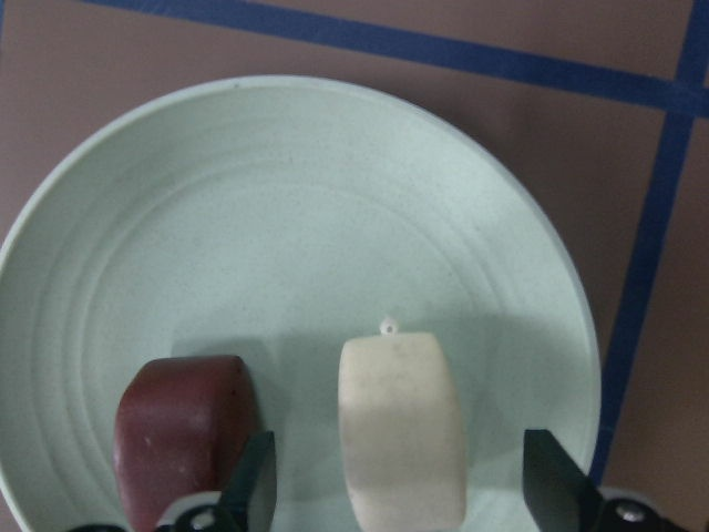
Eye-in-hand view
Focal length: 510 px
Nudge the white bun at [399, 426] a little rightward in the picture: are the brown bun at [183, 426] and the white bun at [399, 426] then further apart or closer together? further apart
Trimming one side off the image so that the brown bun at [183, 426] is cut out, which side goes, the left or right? left
